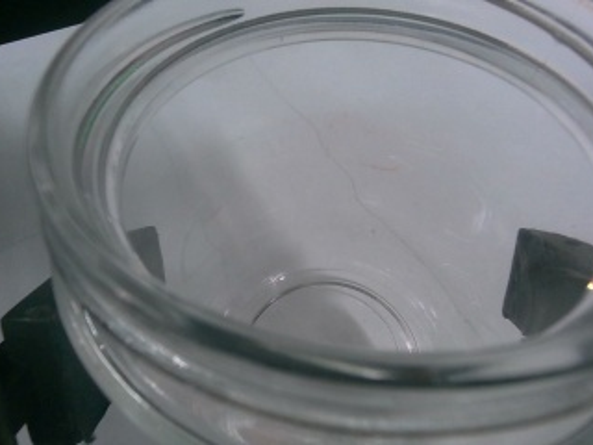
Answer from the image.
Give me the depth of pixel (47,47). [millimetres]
approx. 356 millimetres
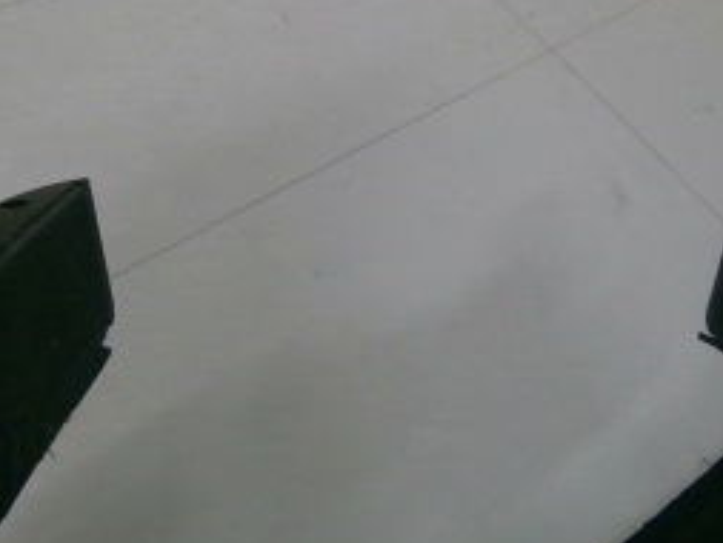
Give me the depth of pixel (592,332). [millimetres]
approx. 144 millimetres
